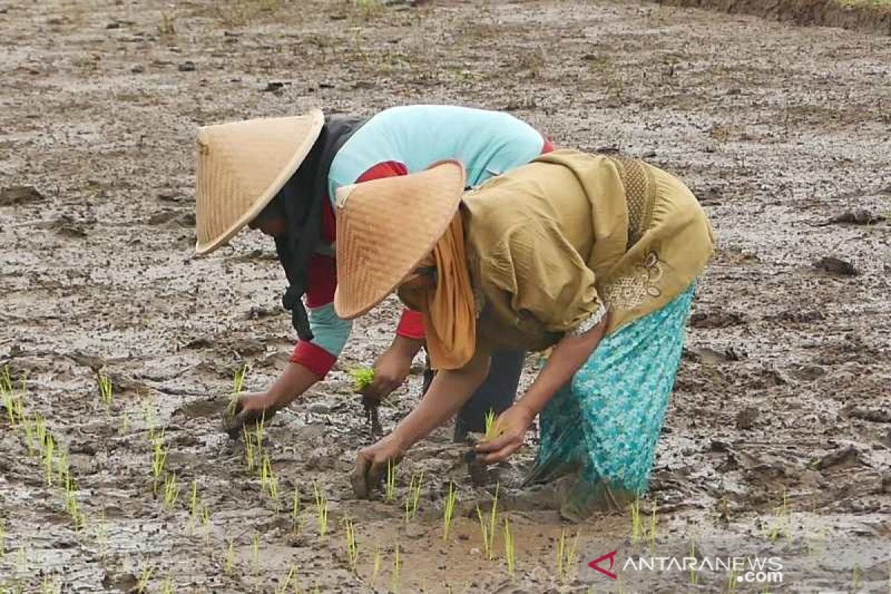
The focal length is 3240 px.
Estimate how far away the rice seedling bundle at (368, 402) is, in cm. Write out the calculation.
Edge pixels: (357, 367), (380, 434)
True size ≈ 21.6 cm
Size in pixels = √((380 − 357)² + (434 − 367)²) = 71 px
Depth = focal length × true size ÷ size in pixels = 3240 × 21.6 ÷ 71 = 985.7 cm
